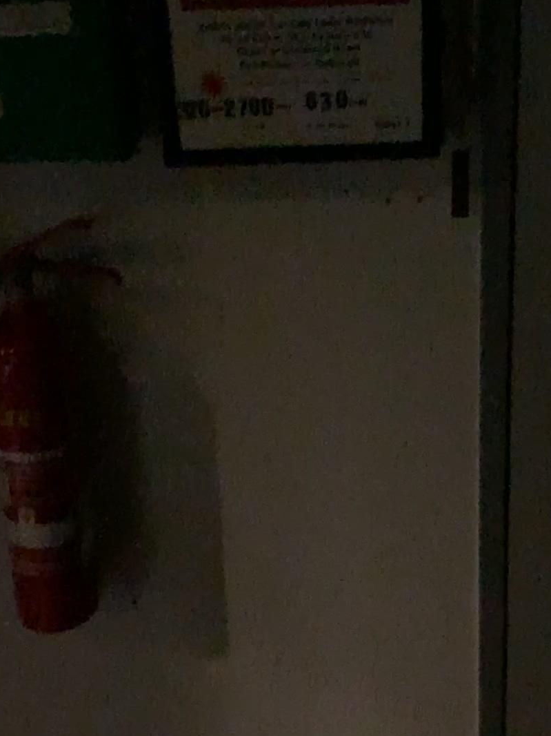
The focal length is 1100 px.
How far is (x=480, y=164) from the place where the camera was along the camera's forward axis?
1243 mm

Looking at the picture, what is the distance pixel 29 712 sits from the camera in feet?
5.36

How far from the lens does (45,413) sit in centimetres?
132

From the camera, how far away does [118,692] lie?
1.61 metres

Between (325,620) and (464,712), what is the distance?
10.0 inches

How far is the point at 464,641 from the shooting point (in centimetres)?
154

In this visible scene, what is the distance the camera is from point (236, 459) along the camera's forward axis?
1.45 metres

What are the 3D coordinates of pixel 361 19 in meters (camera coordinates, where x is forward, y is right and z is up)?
(1.14, 0.09, 0.37)

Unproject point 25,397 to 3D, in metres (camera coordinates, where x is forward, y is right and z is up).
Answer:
(1.31, -0.29, -0.03)

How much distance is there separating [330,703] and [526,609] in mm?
317

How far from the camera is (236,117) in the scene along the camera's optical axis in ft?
3.91

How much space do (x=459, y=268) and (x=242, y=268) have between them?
0.87ft

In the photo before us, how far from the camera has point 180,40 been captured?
1161mm

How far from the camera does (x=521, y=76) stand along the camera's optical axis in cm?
122

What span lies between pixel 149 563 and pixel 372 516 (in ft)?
1.01

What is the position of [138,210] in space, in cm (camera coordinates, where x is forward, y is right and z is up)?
(132, -16, 19)
